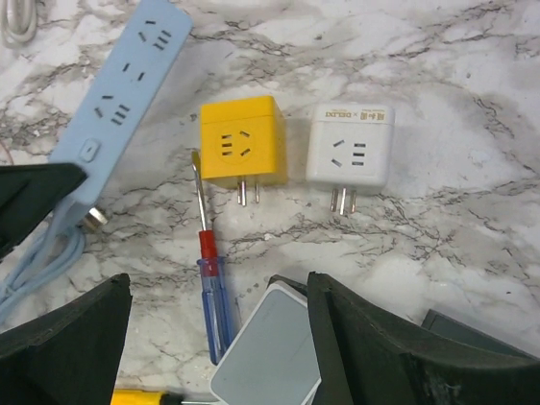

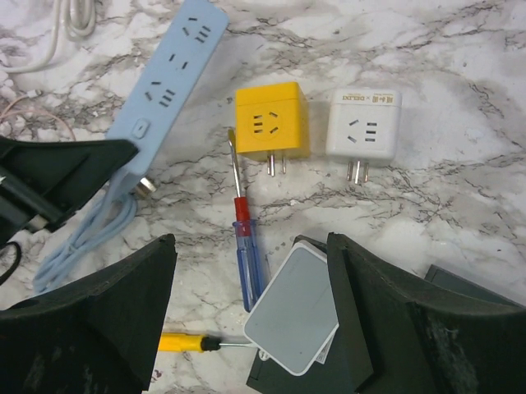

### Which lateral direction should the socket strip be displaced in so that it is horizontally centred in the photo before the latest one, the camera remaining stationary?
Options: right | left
right

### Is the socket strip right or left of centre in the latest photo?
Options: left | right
left

